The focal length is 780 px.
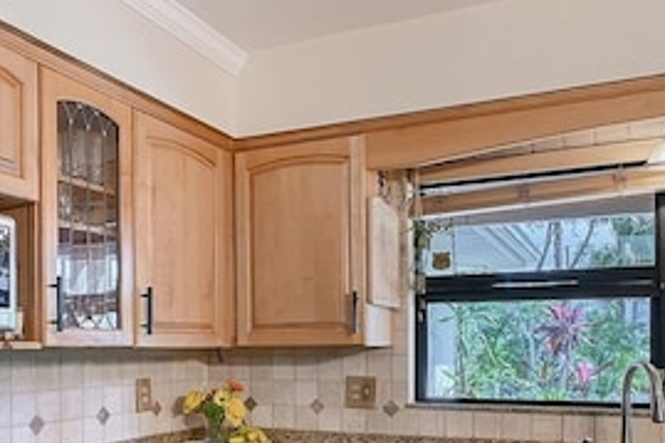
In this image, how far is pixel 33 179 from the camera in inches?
78.8

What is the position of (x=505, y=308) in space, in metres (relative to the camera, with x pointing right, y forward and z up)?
(0.65, 3.00, -0.34)

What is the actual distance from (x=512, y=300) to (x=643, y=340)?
0.47m

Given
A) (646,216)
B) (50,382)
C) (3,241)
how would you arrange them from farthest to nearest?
1. (646,216)
2. (50,382)
3. (3,241)

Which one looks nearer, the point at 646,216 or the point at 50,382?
the point at 50,382

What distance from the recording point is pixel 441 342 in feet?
10.1

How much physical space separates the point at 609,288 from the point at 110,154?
177 cm

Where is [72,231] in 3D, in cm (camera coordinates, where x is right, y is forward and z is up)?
(-73, 216, -3)

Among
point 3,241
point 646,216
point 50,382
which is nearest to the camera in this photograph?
point 3,241

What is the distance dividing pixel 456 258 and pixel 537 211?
344 mm

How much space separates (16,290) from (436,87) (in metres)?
1.53

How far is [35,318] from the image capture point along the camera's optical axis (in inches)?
77.8

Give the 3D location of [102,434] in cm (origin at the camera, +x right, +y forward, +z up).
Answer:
(-80, 259, -74)

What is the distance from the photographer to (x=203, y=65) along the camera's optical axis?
113 inches

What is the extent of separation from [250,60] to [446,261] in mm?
1070

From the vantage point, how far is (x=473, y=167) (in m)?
3.00

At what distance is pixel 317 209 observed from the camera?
2.84 metres

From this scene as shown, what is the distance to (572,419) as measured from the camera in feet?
8.84

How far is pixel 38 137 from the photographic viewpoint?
205 cm

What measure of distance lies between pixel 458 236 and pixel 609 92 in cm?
80

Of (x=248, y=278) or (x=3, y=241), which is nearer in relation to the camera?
(x=3, y=241)

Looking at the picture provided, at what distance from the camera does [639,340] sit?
2787mm

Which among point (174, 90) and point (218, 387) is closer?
point (174, 90)
